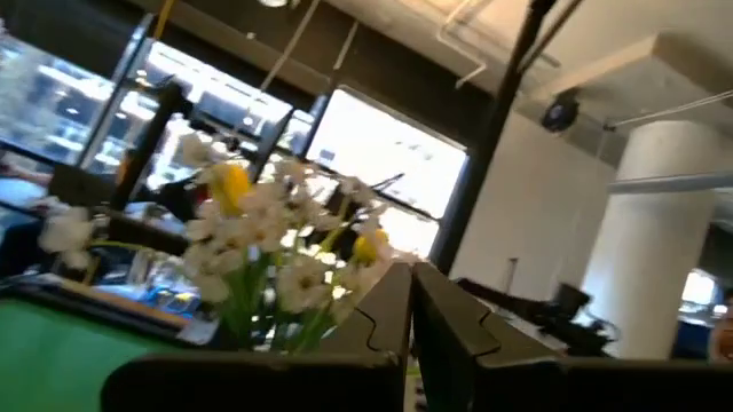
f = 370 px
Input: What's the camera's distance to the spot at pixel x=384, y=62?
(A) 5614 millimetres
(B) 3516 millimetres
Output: (B) 3516 millimetres
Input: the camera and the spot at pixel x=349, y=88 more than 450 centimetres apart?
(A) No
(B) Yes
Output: (A) No
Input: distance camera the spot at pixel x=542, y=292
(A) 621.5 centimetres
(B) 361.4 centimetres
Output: (B) 361.4 centimetres
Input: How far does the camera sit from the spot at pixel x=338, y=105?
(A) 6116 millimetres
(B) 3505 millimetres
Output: (B) 3505 millimetres
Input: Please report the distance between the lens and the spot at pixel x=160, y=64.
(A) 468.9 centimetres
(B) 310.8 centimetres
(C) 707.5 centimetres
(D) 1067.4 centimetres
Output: (B) 310.8 centimetres
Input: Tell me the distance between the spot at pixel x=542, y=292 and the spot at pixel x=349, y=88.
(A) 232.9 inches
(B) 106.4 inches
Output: (B) 106.4 inches
